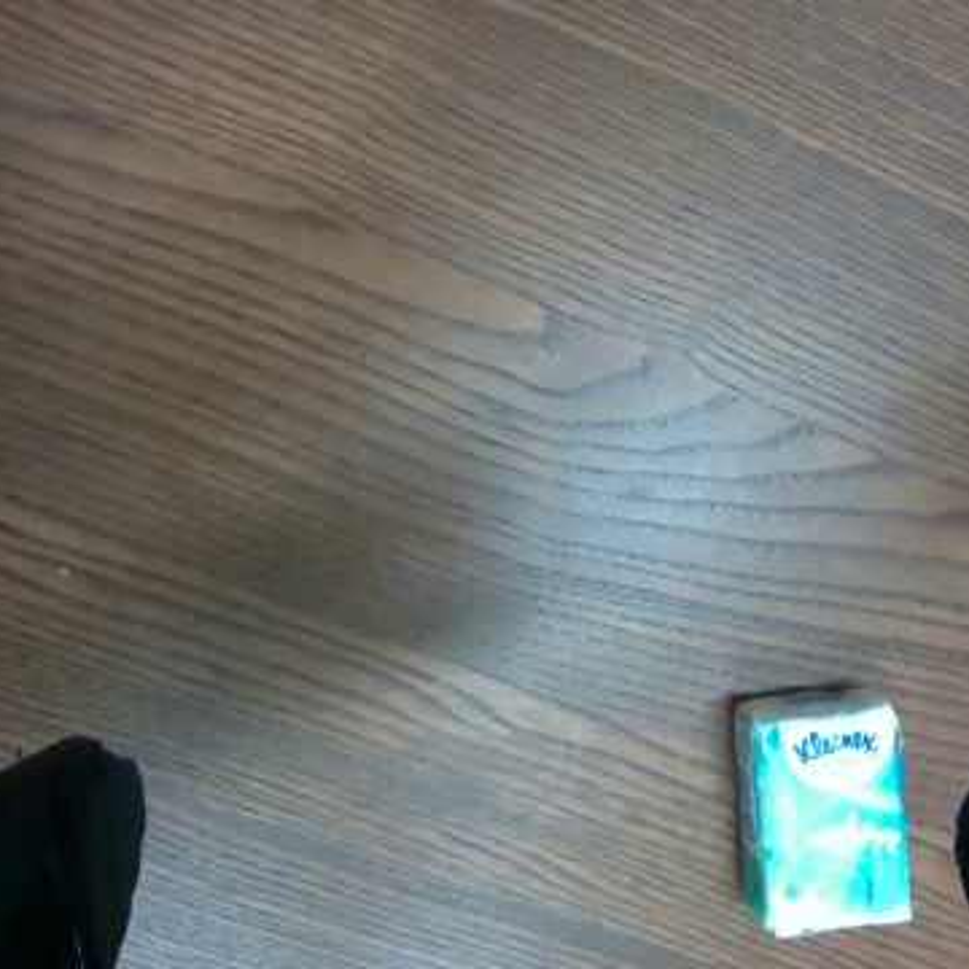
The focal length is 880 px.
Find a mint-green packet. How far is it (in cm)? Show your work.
Pixel: (816, 738)
Edge pixels: (740, 817), (904, 808)
Span in pixels = sqrt((904 - 740)^2 + (817 - 808)^2) = 164 px
Physical span ≈ 5.3 cm
Distance = focal length * physical span / span in pixels = 880 * 5.3 / 164 = 28.4 cm
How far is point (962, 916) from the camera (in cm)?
32.7
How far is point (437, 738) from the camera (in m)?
0.296
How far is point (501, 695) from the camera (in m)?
0.298
